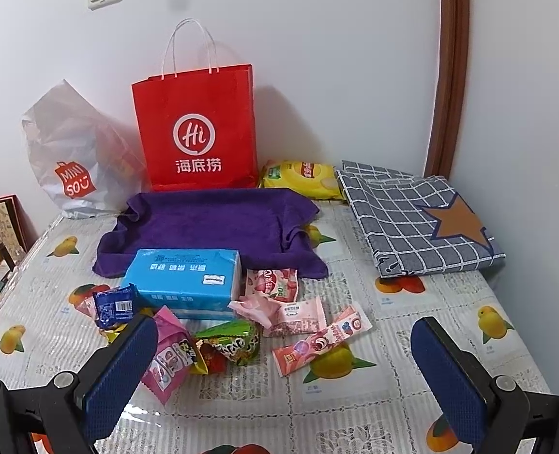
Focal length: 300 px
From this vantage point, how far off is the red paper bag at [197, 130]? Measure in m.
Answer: Close to 0.53 m.
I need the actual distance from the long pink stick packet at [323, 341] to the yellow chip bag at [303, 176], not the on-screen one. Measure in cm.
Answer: roughly 39 cm
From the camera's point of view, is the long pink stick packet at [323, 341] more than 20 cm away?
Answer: yes
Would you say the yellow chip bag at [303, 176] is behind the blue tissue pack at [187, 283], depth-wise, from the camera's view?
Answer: yes
